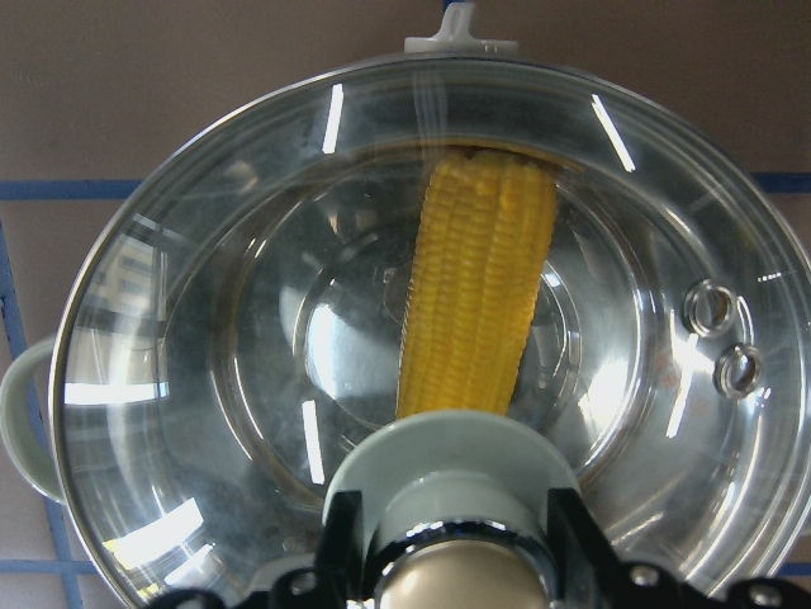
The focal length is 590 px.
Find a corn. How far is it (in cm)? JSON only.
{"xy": [491, 203], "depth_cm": 20.3}
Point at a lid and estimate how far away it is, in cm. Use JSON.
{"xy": [226, 367], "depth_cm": 24.4}
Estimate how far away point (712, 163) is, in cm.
16.6
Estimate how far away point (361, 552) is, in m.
0.143
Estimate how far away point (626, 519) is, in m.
0.255
